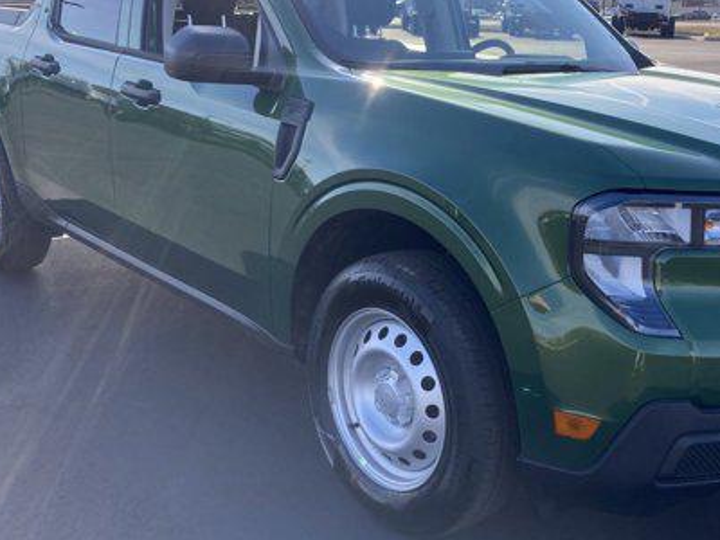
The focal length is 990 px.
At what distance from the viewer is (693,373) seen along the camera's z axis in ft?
7.62

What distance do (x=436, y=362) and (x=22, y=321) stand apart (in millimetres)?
2943

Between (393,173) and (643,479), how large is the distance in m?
1.10

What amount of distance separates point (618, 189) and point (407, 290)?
71cm

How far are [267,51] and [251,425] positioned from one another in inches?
56.5

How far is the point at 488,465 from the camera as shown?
271 cm

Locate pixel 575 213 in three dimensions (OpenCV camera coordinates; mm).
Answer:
(535, -141, 2426)

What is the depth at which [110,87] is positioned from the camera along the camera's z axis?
423 cm

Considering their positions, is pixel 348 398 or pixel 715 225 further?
pixel 348 398

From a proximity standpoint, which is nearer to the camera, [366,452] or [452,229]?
[452,229]

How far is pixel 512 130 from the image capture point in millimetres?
2641

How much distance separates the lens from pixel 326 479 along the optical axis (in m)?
3.49

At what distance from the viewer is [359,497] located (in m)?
3.20

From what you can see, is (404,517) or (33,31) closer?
(404,517)

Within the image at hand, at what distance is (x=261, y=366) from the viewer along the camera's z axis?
14.8ft

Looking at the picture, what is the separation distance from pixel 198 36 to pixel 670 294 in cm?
174

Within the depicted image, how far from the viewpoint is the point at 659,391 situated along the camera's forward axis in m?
2.34

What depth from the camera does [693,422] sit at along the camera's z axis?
2351 mm

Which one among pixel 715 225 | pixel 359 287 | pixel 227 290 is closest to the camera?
pixel 715 225

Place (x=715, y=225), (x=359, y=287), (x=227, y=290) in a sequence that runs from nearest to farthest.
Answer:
(x=715, y=225)
(x=359, y=287)
(x=227, y=290)

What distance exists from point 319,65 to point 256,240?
0.64 meters

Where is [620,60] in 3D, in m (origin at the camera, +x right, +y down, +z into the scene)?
(1.08, -0.88, 4.05)

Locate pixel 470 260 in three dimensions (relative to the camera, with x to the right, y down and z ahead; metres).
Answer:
(0.30, -0.03, 2.65)
